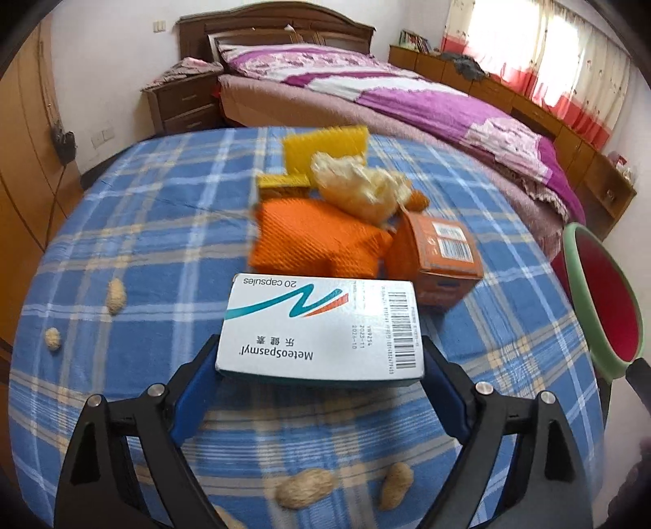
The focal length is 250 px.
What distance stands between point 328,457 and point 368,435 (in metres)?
0.024

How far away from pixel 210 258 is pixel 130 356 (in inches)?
3.54

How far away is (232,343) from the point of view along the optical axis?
0.317ft

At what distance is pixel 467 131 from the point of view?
1.964 feet

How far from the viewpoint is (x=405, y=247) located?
0.446 ft

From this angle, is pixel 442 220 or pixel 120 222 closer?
pixel 442 220

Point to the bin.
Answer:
(601, 301)

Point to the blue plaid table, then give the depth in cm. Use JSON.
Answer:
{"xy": [142, 227], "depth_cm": 17.8}

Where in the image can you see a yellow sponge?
(325, 148)

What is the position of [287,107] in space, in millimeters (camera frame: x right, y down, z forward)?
(-155, -707, 920)

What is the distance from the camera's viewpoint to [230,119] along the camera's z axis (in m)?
1.266

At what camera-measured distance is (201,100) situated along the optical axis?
1149 mm

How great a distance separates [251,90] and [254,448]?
4.602ft

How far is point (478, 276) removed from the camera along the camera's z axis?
4.77 inches

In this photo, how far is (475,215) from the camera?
0.240m

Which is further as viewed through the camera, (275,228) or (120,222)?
(120,222)

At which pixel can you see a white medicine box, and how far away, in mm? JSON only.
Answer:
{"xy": [321, 330], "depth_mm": 103}

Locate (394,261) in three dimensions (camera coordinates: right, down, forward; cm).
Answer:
(4.4, -0.5, 15.1)

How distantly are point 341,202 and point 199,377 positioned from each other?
0.134 metres

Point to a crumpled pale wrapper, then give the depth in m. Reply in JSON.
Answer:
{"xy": [358, 187], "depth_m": 0.154}

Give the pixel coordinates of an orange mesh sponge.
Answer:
[313, 240]

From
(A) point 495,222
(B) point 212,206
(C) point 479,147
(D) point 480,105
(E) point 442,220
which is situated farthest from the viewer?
(D) point 480,105

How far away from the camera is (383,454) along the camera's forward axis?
101 mm
